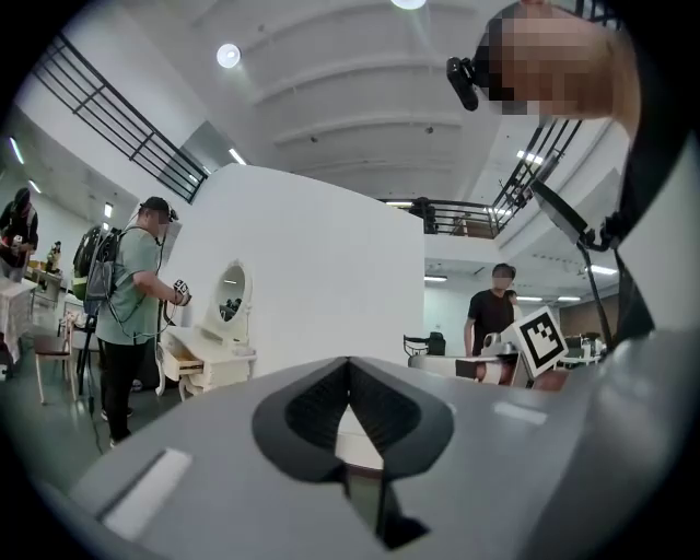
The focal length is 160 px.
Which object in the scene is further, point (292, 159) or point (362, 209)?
point (292, 159)

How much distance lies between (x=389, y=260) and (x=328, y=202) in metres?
0.83

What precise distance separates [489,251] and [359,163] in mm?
4302

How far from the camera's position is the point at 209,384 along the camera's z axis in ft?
2.59

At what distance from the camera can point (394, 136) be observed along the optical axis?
11.475 feet

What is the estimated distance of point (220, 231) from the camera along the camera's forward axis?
5.947 ft

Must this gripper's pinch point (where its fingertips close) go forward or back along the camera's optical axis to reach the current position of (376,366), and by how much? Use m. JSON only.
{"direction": "back", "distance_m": 0.020}

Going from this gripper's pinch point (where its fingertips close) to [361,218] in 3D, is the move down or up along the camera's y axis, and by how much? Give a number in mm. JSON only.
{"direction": "up", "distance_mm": 584}

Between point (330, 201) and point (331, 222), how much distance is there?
0.836ft

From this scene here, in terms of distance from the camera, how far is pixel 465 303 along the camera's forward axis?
3.38 m

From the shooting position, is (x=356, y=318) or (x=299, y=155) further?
(x=299, y=155)

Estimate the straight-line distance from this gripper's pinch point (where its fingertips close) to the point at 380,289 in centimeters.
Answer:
107.1

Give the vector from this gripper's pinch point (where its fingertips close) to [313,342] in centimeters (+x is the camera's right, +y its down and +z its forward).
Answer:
(-27.4, 41.2, 104.8)

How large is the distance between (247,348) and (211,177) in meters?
3.63

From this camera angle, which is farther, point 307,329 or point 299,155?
point 299,155

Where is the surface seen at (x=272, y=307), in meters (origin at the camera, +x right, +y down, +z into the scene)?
(-0.649, 0.237, 1.316)

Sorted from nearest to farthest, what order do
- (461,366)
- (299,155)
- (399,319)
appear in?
(461,366), (399,319), (299,155)

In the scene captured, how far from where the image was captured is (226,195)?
2.05m

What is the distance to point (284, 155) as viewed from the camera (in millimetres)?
4425

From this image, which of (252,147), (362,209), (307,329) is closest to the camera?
(307,329)

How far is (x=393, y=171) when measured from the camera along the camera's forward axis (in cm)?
455.1

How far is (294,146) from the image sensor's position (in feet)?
13.39

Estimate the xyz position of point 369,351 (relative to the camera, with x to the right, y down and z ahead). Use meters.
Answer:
(0.133, 0.486, 1.059)

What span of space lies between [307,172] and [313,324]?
5.65m

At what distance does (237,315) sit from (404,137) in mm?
5278

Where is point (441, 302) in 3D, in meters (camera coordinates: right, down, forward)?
(2.124, 0.520, 3.514)

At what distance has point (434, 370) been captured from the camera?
0.16 metres
